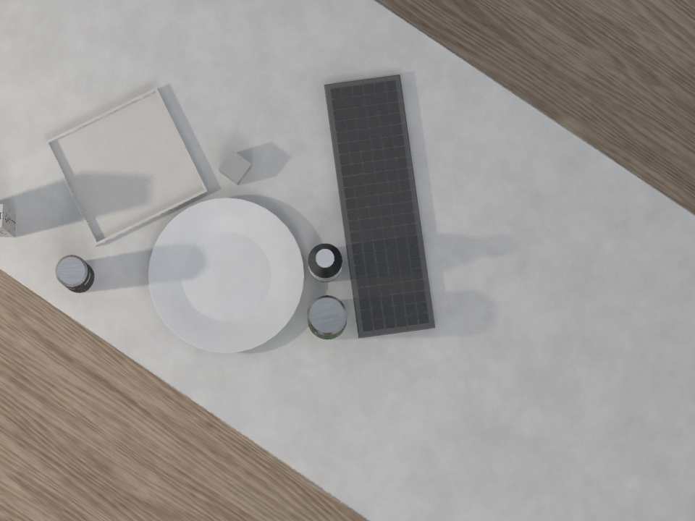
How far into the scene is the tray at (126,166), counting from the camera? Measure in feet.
14.9ft
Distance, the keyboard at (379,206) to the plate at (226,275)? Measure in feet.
0.9ft
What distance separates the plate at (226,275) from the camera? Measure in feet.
14.9ft
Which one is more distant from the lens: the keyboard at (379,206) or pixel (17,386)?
pixel (17,386)
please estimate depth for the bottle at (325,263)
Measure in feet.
14.4ft
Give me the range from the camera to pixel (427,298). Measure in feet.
14.8ft
